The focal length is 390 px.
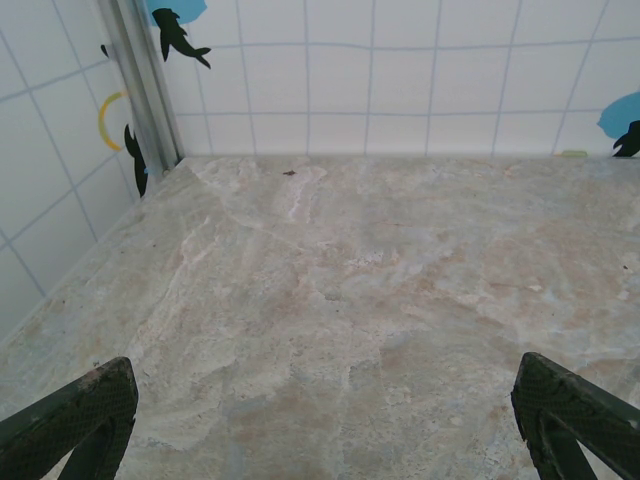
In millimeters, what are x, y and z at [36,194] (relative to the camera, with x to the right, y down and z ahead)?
(-244, -41, 335)

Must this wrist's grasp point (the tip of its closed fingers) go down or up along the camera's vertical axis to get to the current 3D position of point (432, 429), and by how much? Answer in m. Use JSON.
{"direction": "down", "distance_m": 0.061}

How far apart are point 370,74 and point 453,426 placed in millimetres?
377

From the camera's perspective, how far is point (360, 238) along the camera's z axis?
0.328 m

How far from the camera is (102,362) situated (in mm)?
242

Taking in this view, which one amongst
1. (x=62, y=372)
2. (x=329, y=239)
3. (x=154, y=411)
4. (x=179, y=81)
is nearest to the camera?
(x=154, y=411)

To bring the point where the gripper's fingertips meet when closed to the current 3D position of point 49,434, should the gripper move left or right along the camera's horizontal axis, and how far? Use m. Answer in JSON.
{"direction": "left", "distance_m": 0.048}

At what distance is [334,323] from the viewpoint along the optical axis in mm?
255

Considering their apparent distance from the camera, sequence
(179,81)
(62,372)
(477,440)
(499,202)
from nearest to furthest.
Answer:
(477,440)
(62,372)
(499,202)
(179,81)

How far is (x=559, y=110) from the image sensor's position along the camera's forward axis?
0.437 metres

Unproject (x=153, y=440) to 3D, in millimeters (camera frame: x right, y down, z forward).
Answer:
(-85, 102, 200)

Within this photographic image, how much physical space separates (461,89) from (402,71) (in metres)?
0.070

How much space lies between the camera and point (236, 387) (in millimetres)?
222

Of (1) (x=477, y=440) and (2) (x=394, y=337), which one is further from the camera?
(2) (x=394, y=337)

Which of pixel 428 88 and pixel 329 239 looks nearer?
pixel 329 239

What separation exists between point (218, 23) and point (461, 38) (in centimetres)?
26.6

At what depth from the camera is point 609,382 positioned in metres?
0.209

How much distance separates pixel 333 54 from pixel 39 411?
445 mm

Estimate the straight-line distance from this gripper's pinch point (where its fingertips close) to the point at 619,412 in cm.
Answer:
5.8

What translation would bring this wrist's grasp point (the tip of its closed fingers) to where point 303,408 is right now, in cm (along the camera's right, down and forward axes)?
(-1.0, 5.6, 11.4)

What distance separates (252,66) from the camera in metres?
0.458

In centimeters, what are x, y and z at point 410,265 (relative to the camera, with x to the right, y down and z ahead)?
(6.9, 1.8, 29.6)

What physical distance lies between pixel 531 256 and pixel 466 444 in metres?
0.165

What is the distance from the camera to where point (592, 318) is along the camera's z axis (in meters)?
0.244

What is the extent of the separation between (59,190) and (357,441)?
0.342 m

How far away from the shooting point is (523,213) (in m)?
0.341

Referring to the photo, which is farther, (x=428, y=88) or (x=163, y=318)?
(x=428, y=88)
